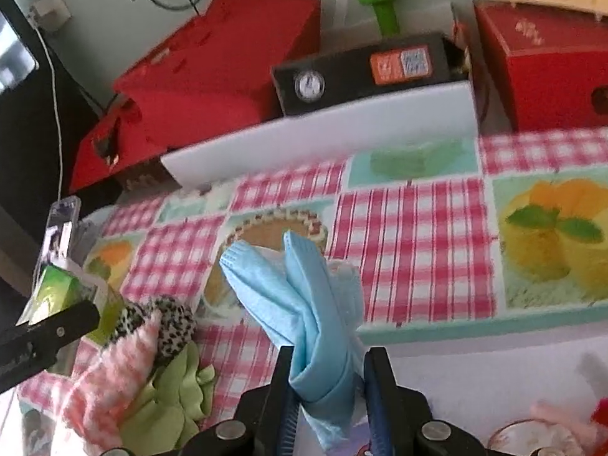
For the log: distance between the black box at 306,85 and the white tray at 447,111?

That's roughly 14.4 cm.

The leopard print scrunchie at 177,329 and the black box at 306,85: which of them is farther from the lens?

The black box.

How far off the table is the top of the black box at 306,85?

It reaches 7.1 cm.

